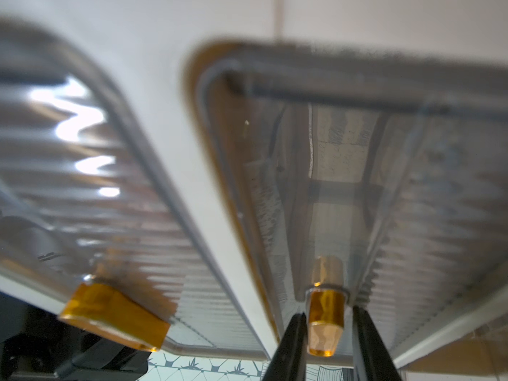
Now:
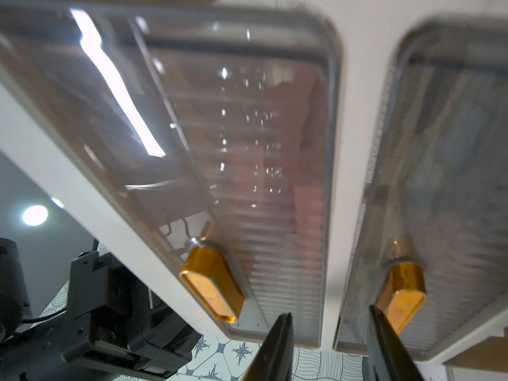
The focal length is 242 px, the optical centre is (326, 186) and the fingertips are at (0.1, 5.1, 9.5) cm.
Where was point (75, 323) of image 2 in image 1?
out of view
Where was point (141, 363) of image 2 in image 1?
out of view
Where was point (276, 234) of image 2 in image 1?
[171, 266]
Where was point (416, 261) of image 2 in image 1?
[337, 288]
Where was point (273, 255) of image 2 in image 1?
[180, 284]
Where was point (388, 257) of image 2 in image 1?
[310, 282]
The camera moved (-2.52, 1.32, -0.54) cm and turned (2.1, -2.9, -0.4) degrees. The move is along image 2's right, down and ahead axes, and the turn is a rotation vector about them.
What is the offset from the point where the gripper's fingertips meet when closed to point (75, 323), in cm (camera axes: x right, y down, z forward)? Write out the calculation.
In image 1: out of view, so can't triangulate
Depth ≈ 14.0 cm
Right of the camera ≈ -14.5 cm
Down from the camera ≈ 7.4 cm
From the fingertips = (right, down, depth) - fingertips = (-14.5, 7.4, 14.0) - (0.1, 5.1, 9.5) = (-14.6, 2.3, 4.5) cm
Is that point where the fingertips would close? no
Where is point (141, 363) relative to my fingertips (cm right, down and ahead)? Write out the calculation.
In image 1: out of view, so can't triangulate
Depth ≈ 16.2 cm
Right of the camera ≈ -12.4 cm
Down from the camera ≈ 11.1 cm
From the fingertips = (right, down, depth) - fingertips = (-12.4, 11.1, 16.2) - (0.1, 5.1, 9.5) = (-12.5, 6.0, 6.7) cm
Is that point where the fingertips would close? no
